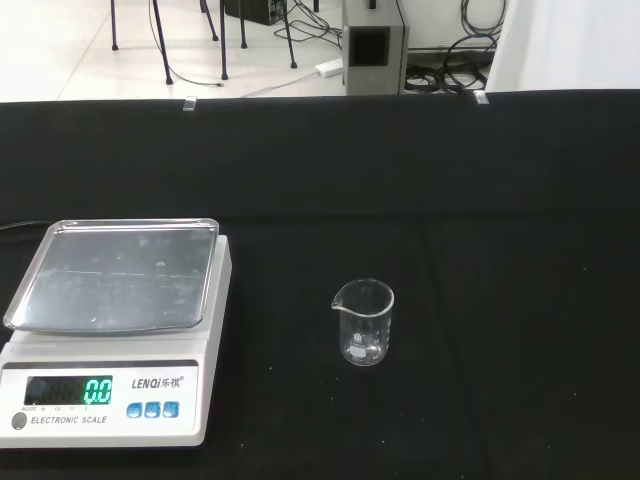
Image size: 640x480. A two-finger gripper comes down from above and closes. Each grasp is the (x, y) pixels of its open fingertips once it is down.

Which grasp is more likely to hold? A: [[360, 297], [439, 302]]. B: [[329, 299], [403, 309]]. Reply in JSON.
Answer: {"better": "B", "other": "finger_hits_object"}

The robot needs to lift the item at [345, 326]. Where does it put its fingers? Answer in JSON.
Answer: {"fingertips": [[321, 313], [402, 319]]}

